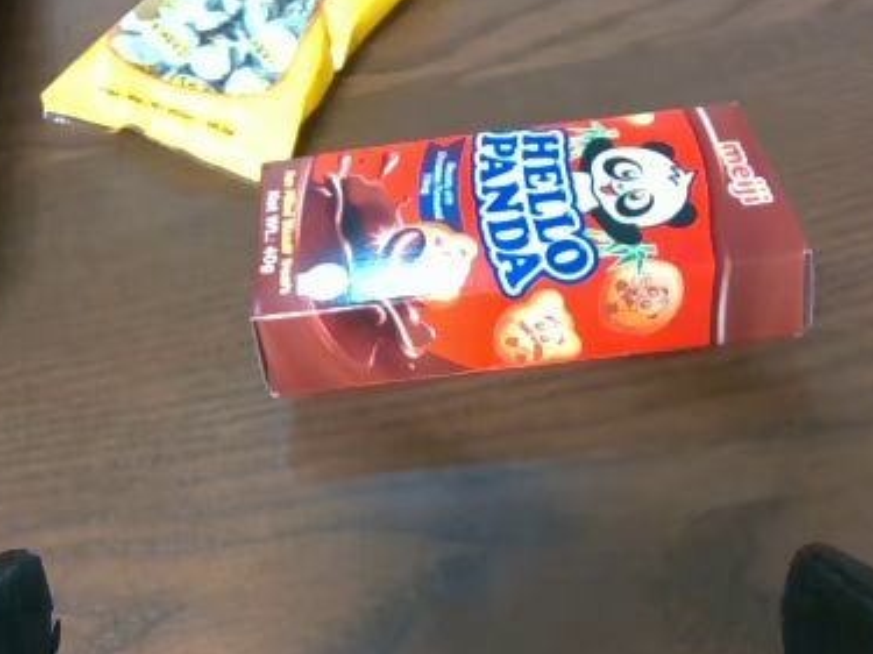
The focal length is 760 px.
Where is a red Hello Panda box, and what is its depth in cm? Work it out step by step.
Pixel: (576, 240)
Endpoints: (257, 278), (791, 216)
Size in the image = sqrt((791 - 257)^2 + (278 - 216)^2) = 538 px
True size ≈ 13.6 cm
Depth = focal length * true size / size in the image = 760 * 13.6 / 538 = 19.2 cm
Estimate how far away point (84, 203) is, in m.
0.281
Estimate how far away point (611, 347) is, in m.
0.193
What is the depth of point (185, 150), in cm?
28.9
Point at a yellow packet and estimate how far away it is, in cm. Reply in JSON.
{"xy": [208, 73], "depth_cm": 27.9}
